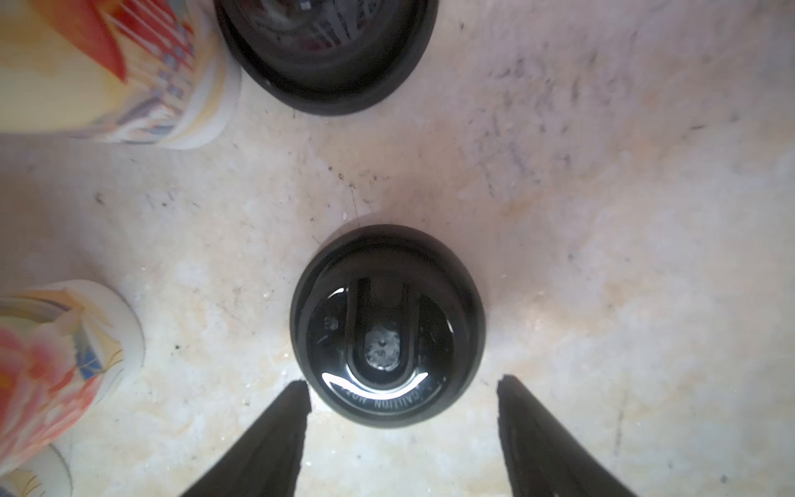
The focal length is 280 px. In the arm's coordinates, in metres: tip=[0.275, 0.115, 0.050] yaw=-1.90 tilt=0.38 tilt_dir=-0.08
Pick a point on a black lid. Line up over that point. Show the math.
Black lid: pixel (387, 323)
Where the gripper would land: (404, 383)
Error right in the picture: about -0.007 m
Error up in the picture: about 0.021 m
Picture right, in the arm's axes = (cos(yaw), sin(yaw)) = (cos(-1.90), sin(-1.90)) = (-0.323, -0.946)
Picture up, in the arm's axes = (-sin(yaw), cos(yaw)) = (0.946, -0.323)
Move = error right * picture right + error up * picture up = -0.007 * (-0.323, -0.946) + 0.021 * (0.946, -0.323) = (0.022, 0.000) m
Target = tip + move = (0.275, 0.115) + (0.022, 0.000) = (0.297, 0.115) m
Length of the move = sqrt(0.022^2 + 0.000^2) = 0.022 m
Lined up to begin with (within 0.02 m)? 0.022 >= 0.02, so no
